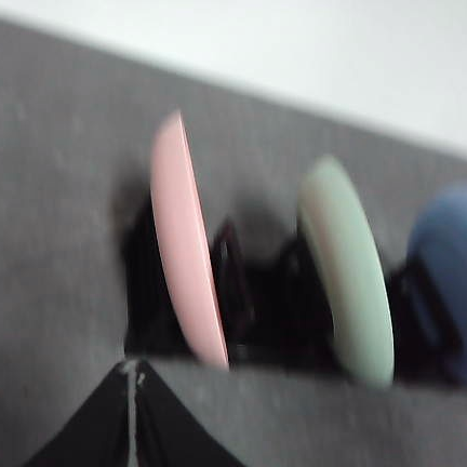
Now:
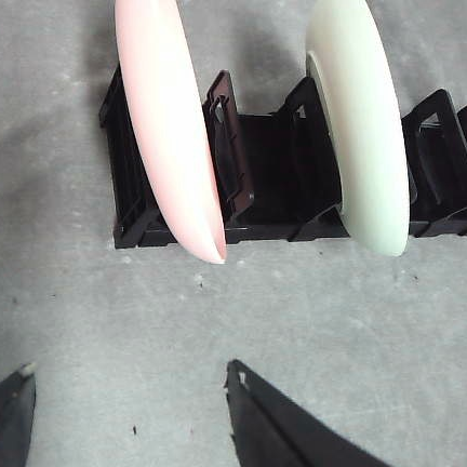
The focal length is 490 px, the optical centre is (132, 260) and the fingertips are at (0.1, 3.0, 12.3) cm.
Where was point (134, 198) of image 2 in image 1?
[147, 314]
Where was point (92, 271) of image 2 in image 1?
[101, 373]
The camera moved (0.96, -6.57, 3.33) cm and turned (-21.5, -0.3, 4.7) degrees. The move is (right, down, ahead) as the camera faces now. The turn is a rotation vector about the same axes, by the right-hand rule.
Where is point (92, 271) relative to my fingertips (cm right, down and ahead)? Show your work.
Match in image 1: (101, 373)
Lens distortion: small
Without the rotation = (101, 373) rotated by (21.5, 0.3, -4.7) degrees = (106, 189)
Parallax in y = 189 - 271 = -82 px
Pixels from centre = 189 - 260 = -71 px
Depth = (focal length * move down - pixels from centre * move ahead) / parallax = (490 * (-6.57) - (-71) * 3.33) / (-82) = (-3219.3 - (-236.43)) / (-82) = -2982.87 / (-82) = 36.4 cm
Right of the camera = (x - centre x) * depth / focal length = (92 - 132) * 36.4 / 490 = -3.0 cm
Down from the camera = (y - centre y) * depth / focal length = (271 - 260) * 36.4 / 490 = 0.8 cm
Offset = (right, down, depth) - fingertips = (-3.0, 0.8, 36.4) - (0.1, 3.0, 12.3) = (-3.1, -2.2, 24.1) cm
Between the fingers? no
